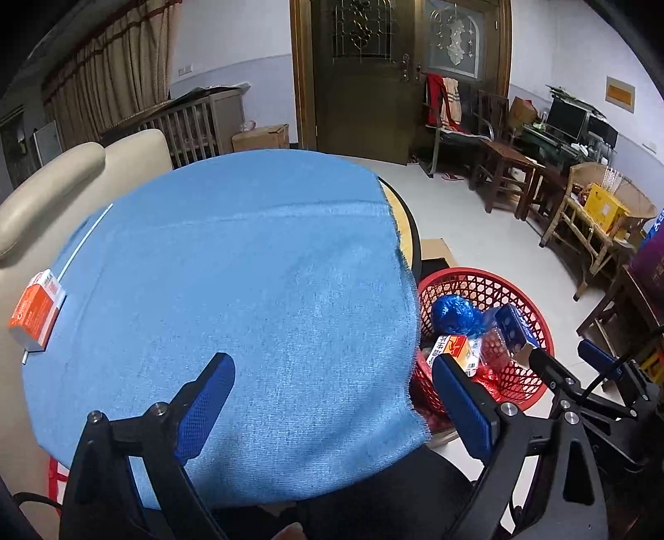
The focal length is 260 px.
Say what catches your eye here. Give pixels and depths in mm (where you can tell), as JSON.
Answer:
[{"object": "blue cloth-covered round table", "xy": [249, 291], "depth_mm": 287}, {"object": "thin white stick", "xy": [83, 241]}, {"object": "small orange-and-white carton", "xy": [36, 314]}]

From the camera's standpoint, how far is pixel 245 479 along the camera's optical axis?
0.487 ft

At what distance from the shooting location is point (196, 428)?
67mm

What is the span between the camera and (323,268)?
31.1 cm

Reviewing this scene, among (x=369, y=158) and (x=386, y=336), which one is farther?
(x=369, y=158)

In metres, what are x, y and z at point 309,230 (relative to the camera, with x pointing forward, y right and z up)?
(0.367, -0.031, 0.079)

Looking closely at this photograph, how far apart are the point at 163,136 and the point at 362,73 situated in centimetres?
190.5

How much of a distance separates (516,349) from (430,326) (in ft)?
0.502

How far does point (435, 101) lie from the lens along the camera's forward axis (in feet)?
5.840

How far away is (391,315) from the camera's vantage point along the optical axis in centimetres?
25.9

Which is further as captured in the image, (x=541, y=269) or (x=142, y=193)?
(x=541, y=269)

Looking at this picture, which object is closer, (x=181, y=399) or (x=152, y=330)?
(x=181, y=399)

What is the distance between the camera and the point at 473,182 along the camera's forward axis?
185.1 cm

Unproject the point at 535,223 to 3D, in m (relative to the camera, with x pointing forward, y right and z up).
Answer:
(1.564, 1.697, 0.510)

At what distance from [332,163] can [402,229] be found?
315 millimetres

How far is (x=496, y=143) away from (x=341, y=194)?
207.0 centimetres

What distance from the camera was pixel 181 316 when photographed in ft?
0.861

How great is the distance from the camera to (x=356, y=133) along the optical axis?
220.8 cm
